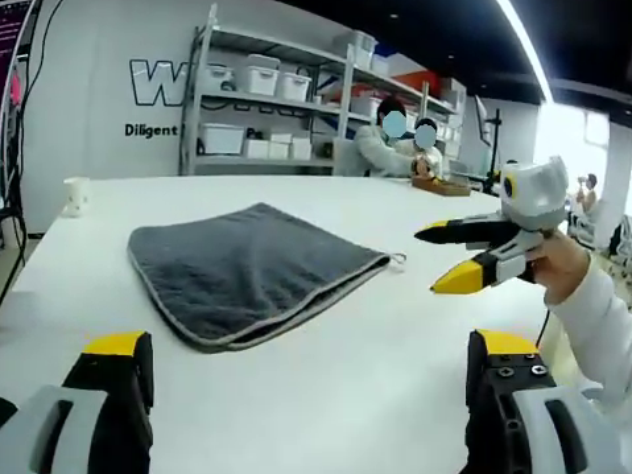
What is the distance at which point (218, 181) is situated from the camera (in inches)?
39.68

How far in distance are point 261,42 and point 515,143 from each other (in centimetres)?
554.4

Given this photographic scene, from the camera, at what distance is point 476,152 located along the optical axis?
16.829ft

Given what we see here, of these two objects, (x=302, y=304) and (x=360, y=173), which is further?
(x=360, y=173)

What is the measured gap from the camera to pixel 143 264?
346 mm

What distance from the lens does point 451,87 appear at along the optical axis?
432.8 cm

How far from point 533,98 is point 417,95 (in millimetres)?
3424

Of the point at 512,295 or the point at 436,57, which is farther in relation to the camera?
the point at 436,57

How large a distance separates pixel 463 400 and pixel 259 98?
2363mm

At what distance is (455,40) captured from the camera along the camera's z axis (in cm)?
286.6

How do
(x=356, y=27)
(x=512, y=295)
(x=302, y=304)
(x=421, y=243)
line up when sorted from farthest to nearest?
(x=356, y=27)
(x=421, y=243)
(x=512, y=295)
(x=302, y=304)

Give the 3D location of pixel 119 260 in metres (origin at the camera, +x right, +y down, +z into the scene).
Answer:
(-0.307, 0.044, 0.360)

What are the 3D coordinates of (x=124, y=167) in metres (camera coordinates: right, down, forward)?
(-1.804, -0.623, 2.124)

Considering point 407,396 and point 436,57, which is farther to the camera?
point 436,57

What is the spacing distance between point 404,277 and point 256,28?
121.57 inches

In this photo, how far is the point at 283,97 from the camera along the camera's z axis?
2233mm

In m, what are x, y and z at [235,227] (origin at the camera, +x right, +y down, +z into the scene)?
(-0.156, -0.017, 0.528)

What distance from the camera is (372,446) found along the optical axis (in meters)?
0.167

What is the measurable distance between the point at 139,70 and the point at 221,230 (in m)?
2.485

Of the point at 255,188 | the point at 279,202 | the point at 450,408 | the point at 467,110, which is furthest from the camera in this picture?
the point at 467,110

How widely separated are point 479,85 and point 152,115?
5.789m

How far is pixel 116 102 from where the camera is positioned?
184.3 centimetres

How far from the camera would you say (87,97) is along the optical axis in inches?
63.75
